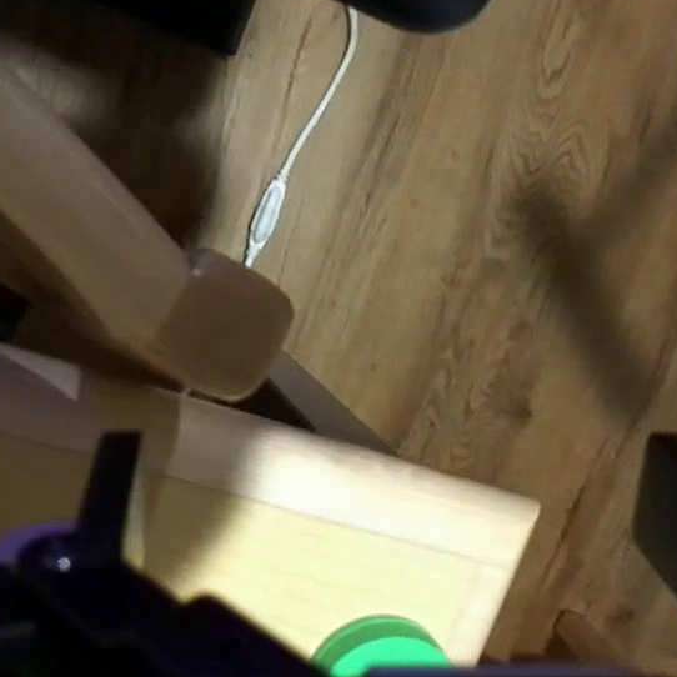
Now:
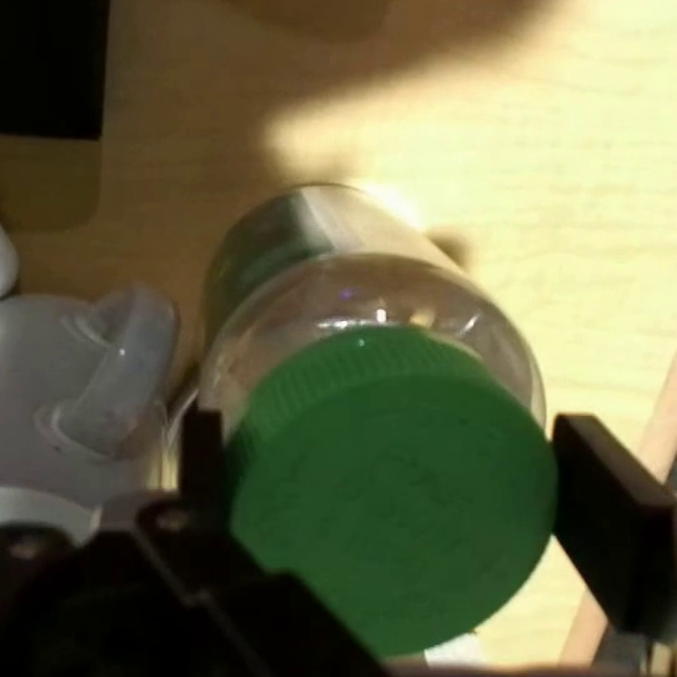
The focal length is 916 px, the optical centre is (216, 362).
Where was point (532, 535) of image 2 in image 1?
moved
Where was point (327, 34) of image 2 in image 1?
hidden
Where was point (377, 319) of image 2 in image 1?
out of view
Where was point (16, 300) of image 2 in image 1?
out of view
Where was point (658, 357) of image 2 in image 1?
out of view
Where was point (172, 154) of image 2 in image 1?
out of view
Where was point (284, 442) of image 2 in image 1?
out of view
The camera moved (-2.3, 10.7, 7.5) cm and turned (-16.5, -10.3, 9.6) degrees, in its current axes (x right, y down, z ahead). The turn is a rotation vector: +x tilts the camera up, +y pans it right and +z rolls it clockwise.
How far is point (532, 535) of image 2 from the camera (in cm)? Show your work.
In image 1: it moved, so can't triangulate
Depth: about 15.5 cm
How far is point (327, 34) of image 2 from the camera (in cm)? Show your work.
In image 1: hidden, so can't triangulate
Depth: about 28.9 cm
